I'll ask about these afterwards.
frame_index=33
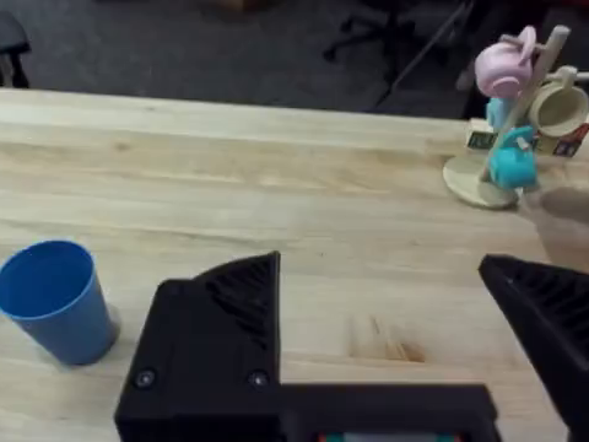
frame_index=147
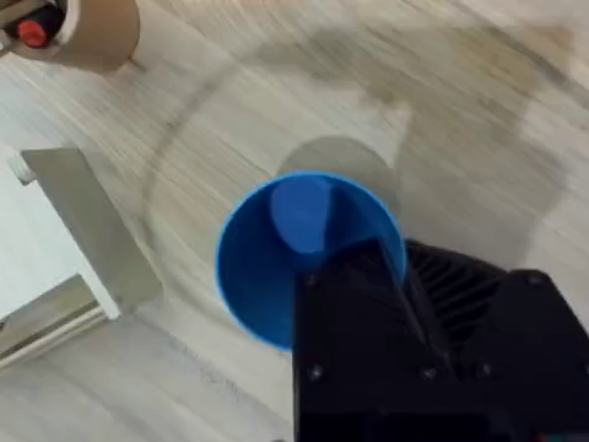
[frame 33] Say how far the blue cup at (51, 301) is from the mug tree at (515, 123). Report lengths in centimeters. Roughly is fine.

approx. 52cm

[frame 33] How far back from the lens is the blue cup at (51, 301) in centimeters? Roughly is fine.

approx. 40cm

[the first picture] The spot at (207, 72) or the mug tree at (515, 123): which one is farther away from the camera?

the spot at (207, 72)

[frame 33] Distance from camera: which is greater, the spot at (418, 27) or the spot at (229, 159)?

the spot at (418, 27)

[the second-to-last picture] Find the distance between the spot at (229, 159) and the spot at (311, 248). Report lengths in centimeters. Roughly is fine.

approx. 18cm

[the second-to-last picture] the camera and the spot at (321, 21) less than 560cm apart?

yes

